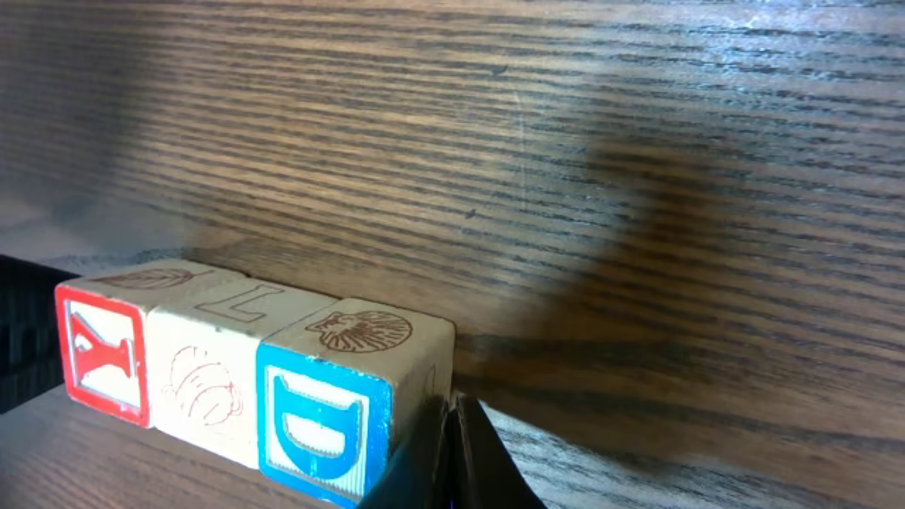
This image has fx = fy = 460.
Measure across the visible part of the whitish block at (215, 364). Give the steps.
Physical size ≈ 3.9 cm
Endpoints: (181, 438), (255, 281)
Apparent size = √((255 − 181)² + (438 − 281)²) = 174 px
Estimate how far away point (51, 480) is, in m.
0.19
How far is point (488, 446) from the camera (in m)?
0.07
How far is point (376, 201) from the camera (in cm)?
10.7
